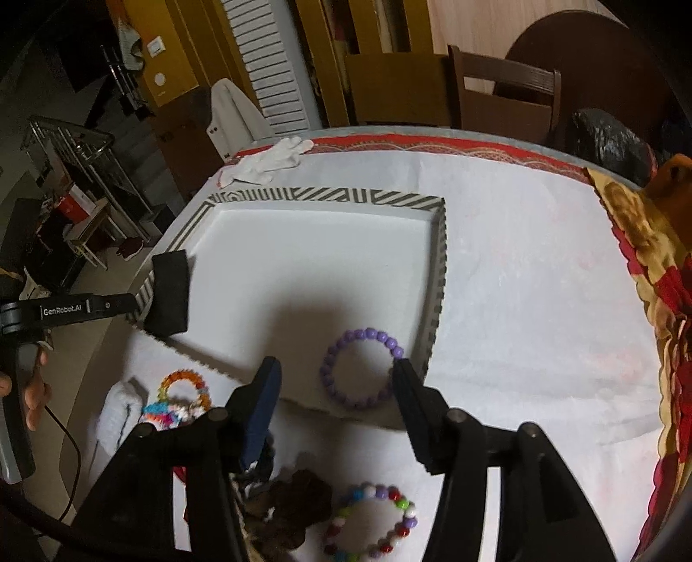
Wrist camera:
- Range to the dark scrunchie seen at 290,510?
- Close to 0.134 m.
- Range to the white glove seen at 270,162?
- Close to 0.424 m.
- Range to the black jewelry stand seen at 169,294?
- Close to 0.260 m.
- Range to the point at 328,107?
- Close to 0.836 m.
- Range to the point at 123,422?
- Close to 0.182 m.
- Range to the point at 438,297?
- Close to 0.195 m.
